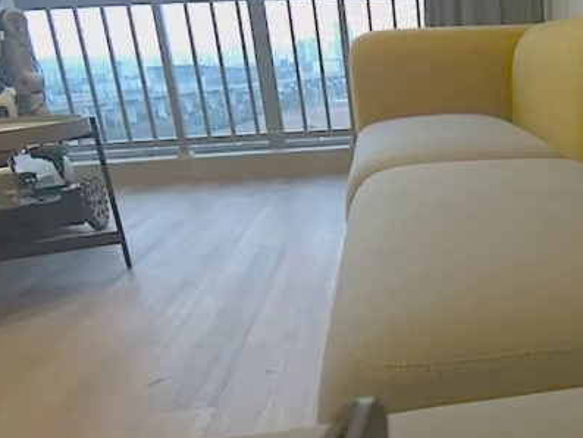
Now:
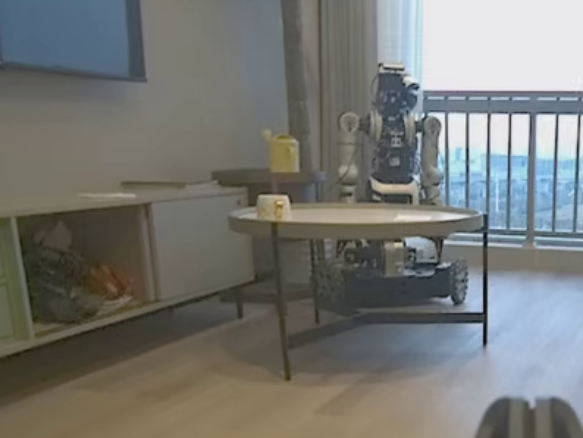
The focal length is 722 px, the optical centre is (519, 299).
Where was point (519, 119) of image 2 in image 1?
[140, 11]
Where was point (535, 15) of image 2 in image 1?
out of view
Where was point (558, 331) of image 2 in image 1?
[218, 240]
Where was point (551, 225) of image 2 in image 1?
[206, 130]
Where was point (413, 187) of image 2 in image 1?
[6, 98]
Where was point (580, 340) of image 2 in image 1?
[243, 246]
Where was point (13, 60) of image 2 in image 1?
out of view
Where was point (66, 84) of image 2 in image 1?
out of view
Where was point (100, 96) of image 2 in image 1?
out of view
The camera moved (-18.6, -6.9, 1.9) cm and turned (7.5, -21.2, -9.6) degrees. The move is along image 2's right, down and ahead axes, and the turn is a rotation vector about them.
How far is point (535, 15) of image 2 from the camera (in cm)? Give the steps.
In image 1: out of view, so can't triangulate
Depth: about 337.5 cm
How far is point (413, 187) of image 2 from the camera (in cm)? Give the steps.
In image 1: (6, 98)
Lens distortion: too large to triangulate
Depth: about 262.9 cm
